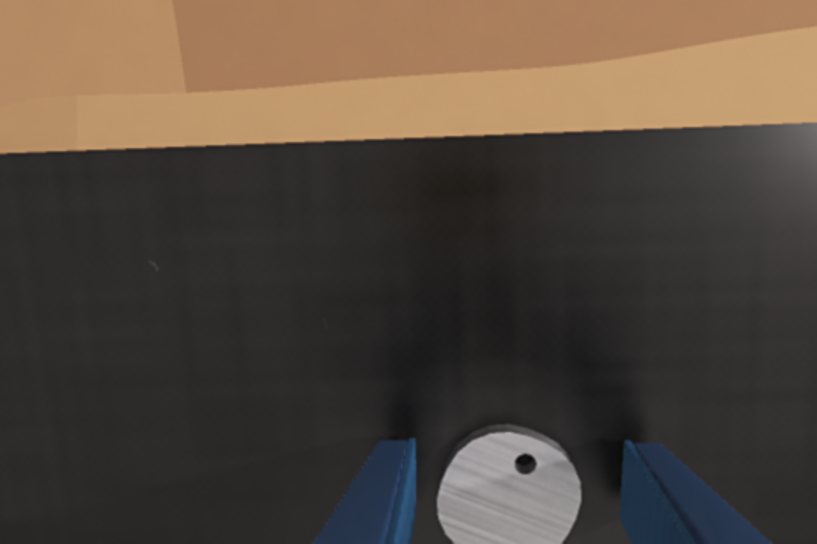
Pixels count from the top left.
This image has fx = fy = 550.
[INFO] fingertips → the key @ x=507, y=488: 0.003 metres
